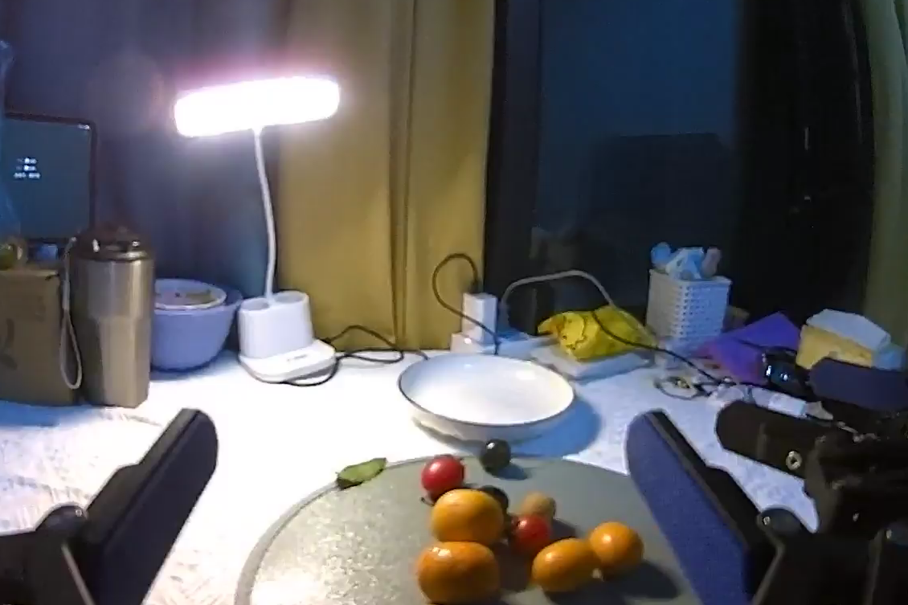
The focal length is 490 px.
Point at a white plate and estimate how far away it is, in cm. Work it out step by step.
Pixel: (468, 398)
Edge pixels: (405, 397), (574, 397)
Size in the image = 574 - 405 = 169 px
Physical size ≈ 17.2 cm
Distance = focal length * physical size / size in the image = 490 * 17.2 / 169 = 49.9 cm
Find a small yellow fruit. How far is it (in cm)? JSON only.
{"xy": [566, 565], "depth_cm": 23.1}
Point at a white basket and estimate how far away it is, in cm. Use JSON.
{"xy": [686, 311], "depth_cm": 61.0}
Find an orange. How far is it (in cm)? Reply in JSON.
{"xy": [454, 572], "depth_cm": 21.6}
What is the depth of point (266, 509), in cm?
30.5
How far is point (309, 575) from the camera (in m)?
0.24
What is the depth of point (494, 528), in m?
0.27
